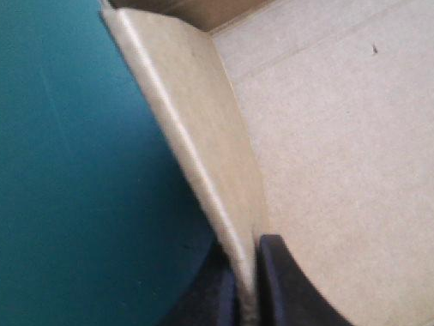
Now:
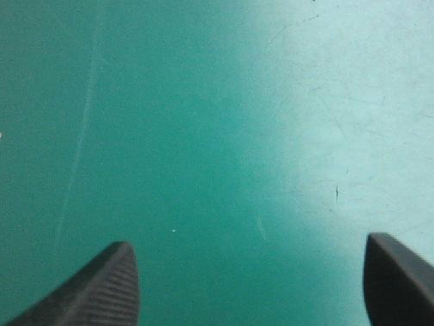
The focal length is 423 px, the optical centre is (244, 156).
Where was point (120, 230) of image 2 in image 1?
out of view
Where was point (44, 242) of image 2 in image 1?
out of view
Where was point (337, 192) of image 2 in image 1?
out of view
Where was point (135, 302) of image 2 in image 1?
on the gripper
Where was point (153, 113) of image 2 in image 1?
out of view
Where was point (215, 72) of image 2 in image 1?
out of view
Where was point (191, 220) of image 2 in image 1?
out of view
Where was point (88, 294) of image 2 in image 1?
on the gripper
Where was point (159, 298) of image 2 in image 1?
out of view
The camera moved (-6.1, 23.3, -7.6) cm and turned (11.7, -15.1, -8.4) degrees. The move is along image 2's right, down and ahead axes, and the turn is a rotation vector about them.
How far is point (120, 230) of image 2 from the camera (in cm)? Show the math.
Match in image 1: out of view, so can't triangulate
Depth by eye ≈ 28.6 cm
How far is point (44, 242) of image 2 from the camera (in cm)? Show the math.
Match in image 1: out of view, so can't triangulate
Depth by eye ≈ 29.1 cm
